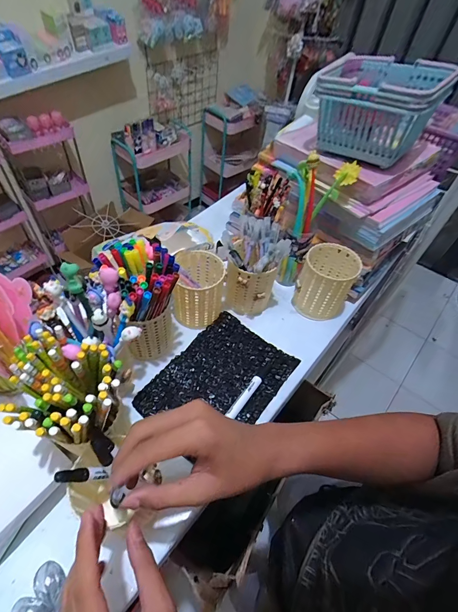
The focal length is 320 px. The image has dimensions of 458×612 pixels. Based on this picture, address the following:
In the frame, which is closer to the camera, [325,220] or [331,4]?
[325,220]

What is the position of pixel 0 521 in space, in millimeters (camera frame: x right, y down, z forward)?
(-240, 226, 290)

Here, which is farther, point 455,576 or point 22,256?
point 22,256

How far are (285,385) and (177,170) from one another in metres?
1.958

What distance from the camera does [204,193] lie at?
2.444 metres

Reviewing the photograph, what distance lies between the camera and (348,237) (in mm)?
563

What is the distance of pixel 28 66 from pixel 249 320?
137.7 centimetres

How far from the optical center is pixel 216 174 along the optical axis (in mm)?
2333

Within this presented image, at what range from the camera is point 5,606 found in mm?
279

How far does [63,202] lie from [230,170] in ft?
4.057

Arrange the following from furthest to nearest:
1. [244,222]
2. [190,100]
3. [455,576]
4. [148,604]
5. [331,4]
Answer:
[190,100] > [331,4] > [244,222] > [455,576] > [148,604]

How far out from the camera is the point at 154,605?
0.704 feet

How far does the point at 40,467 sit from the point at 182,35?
1.918 metres

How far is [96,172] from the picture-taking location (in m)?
1.714

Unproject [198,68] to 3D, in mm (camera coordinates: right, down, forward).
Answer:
(-179, -1254, 1832)

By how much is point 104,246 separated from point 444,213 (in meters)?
0.890

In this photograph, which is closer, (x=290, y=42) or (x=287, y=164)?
(x=287, y=164)

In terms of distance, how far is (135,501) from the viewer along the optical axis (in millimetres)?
236

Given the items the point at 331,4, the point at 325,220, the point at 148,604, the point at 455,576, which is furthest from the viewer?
the point at 331,4

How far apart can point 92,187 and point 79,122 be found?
295 millimetres

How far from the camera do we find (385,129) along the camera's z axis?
513 mm

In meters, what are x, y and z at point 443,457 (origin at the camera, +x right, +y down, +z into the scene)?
(0.238, 0.171, 0.357)

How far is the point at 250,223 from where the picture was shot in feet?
1.726
